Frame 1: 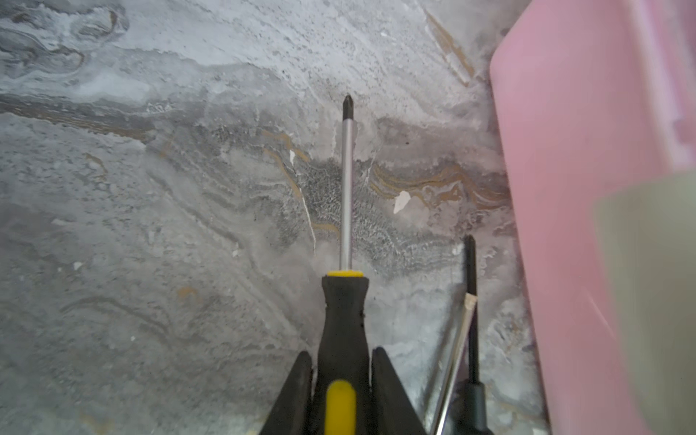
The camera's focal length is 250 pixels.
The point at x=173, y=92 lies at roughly 12.9 centimetres from the camera.
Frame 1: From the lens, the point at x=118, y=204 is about 11.7 centimetres away.
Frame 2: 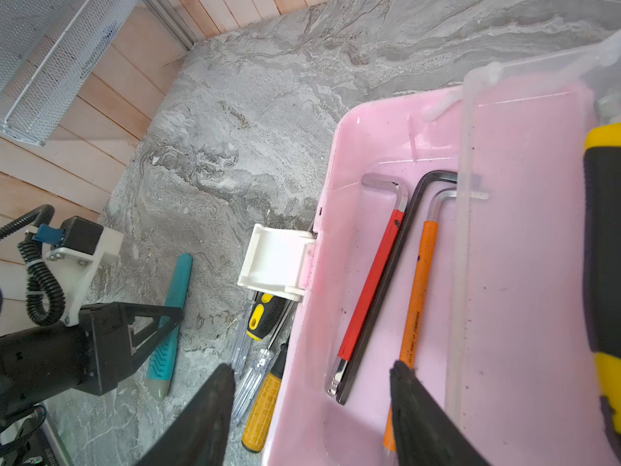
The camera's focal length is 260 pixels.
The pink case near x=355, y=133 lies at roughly 22.8 centimetres from the camera.
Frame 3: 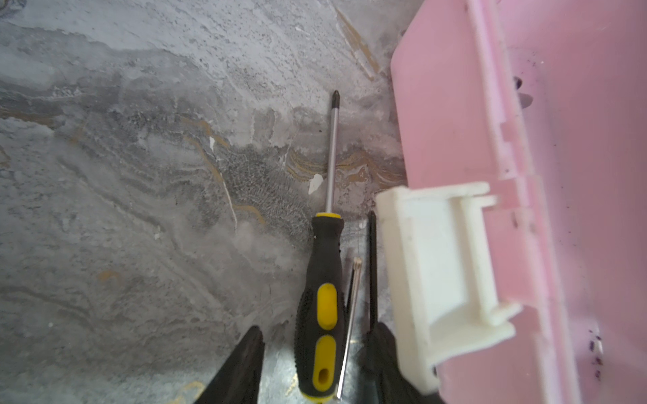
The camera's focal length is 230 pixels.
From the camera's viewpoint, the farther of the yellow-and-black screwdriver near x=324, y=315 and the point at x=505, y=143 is the yellow-and-black screwdriver near x=324, y=315.
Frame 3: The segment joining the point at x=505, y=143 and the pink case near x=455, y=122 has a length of 2.5 centimetres.
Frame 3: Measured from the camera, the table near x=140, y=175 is 11.9 centimetres away.
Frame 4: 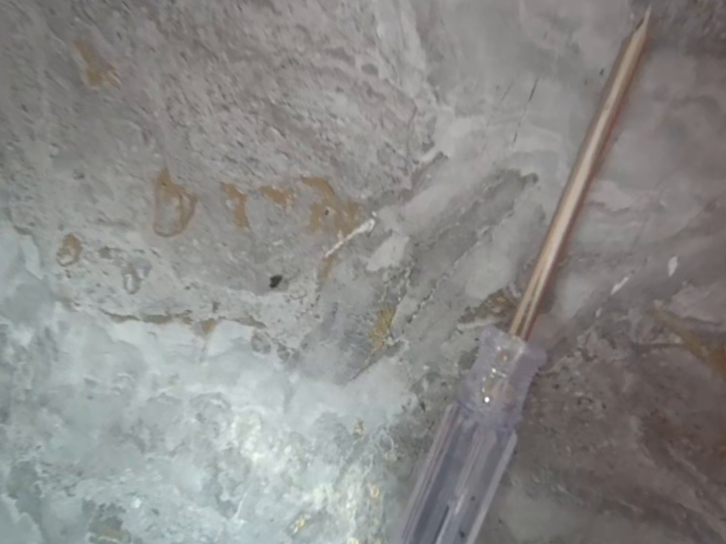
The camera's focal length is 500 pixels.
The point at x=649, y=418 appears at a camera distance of 10.9 centimetres.
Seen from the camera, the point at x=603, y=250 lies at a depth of 11.3 centimetres.
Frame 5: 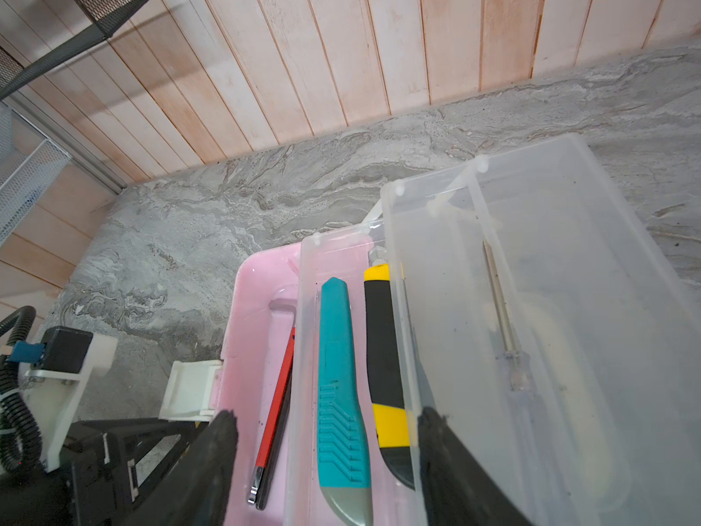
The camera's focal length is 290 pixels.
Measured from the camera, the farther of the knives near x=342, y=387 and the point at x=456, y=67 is the point at x=456, y=67.
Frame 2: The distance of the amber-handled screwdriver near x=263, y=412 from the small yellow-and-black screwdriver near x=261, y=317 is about 7.1 centimetres.
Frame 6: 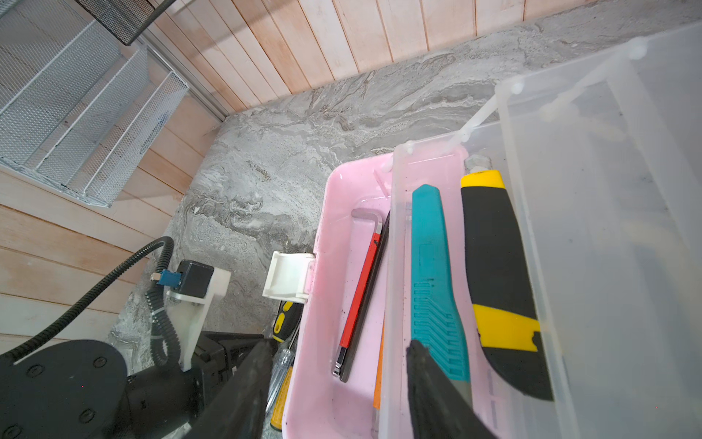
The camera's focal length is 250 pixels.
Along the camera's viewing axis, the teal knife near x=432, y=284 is 17.7 centimetres out.
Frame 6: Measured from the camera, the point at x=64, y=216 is 53.1 centimetres away.
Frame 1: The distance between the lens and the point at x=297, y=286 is 12.0 centimetres.
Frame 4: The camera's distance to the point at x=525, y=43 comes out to 11.9 centimetres.
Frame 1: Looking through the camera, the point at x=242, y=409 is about 10.9 centimetres away.
